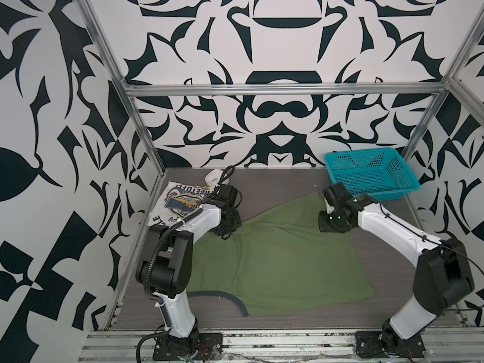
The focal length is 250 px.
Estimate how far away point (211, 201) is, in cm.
71.5
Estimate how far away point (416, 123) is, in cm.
109.5
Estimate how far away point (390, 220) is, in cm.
56.4
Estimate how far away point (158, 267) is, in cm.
50.1
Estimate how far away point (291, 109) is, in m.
1.051
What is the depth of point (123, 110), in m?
0.995
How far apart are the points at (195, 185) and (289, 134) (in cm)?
48.0
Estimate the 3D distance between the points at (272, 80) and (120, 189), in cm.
71.1
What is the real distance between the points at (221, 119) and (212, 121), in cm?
3.6
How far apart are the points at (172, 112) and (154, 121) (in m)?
0.094
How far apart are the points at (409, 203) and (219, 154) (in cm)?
92.4
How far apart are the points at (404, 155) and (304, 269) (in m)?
0.739
